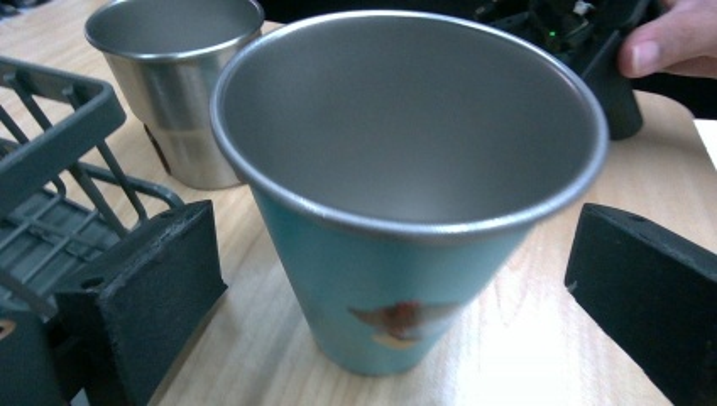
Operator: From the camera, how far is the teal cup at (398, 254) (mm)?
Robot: The depth is 66 millimetres.
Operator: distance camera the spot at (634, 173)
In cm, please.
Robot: Roughly 23.6 centimetres.
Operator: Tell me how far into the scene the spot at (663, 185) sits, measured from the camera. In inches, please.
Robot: Around 9.0 inches.
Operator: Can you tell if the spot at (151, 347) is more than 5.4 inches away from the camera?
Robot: no
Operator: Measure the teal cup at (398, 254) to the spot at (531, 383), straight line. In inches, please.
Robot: Straight line: 4.8 inches.
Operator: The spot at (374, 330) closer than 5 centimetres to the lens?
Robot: no
